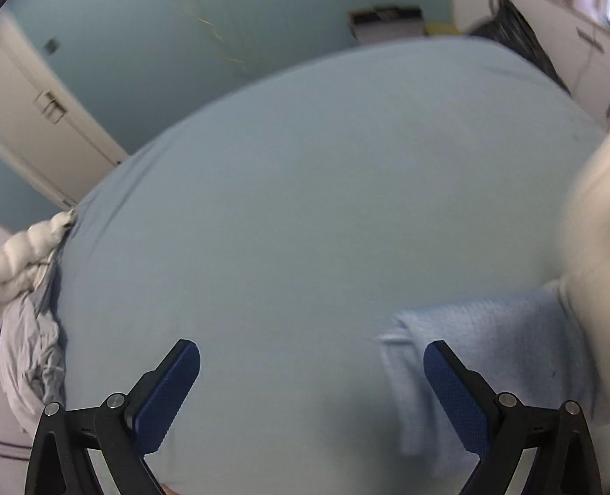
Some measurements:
Q1. For this image, determine the depth of pixel (108, 338). (Unit: cm) Reply in plain English.
A1. Looks like 42.0 cm.

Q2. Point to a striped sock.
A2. This image doesn't seem to have a striped sock in it.

Q3. At which pixel can you see the light blue bed sheet, and how far away, in cm?
A3. (308, 201), 40.3 cm

